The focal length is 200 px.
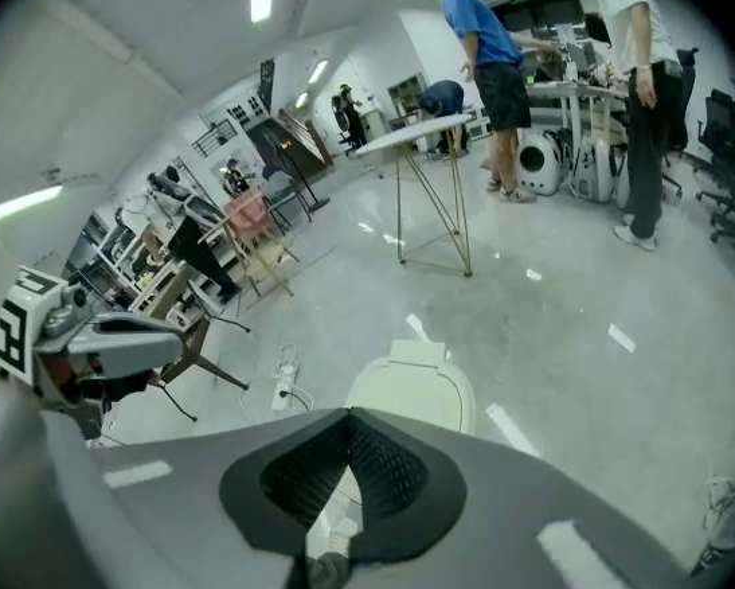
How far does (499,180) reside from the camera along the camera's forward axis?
136.9 cm

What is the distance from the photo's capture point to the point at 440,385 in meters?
0.308

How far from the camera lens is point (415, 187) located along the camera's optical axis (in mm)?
2085

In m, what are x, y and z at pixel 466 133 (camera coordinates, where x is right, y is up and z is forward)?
(1.374, 2.192, 2.262)

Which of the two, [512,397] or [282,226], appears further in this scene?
[282,226]

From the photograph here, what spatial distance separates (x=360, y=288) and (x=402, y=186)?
5.552 ft

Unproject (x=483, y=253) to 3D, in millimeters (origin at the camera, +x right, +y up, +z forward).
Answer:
(628, 227, 1032)

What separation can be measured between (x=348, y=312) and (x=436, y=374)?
819 millimetres

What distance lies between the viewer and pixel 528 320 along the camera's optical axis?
68.8cm

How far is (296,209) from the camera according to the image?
3.546 metres

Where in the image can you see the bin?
(413,386)

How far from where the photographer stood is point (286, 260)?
2036 mm

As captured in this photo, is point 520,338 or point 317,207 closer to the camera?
point 520,338

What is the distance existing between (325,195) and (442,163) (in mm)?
2135

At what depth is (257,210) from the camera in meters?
2.757

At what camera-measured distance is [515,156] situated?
42.45 inches

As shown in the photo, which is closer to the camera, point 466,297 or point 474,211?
point 466,297

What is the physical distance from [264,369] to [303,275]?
0.853 metres
